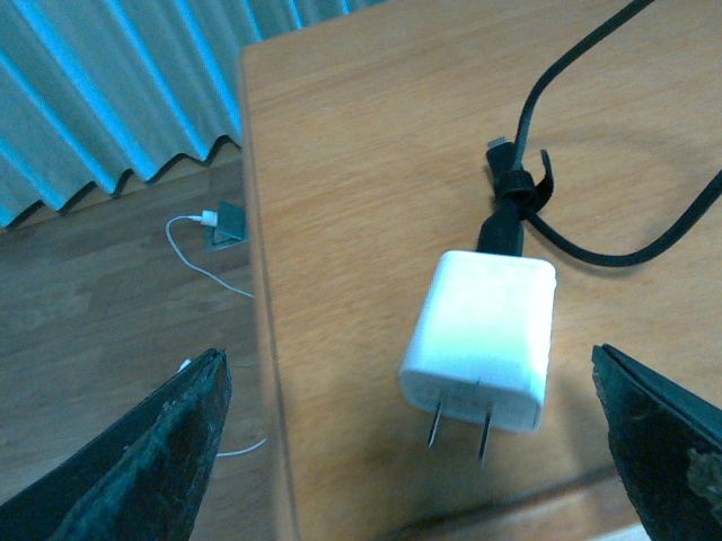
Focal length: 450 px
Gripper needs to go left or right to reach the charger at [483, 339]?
right
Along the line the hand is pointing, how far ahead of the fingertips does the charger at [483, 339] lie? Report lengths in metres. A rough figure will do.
0.02
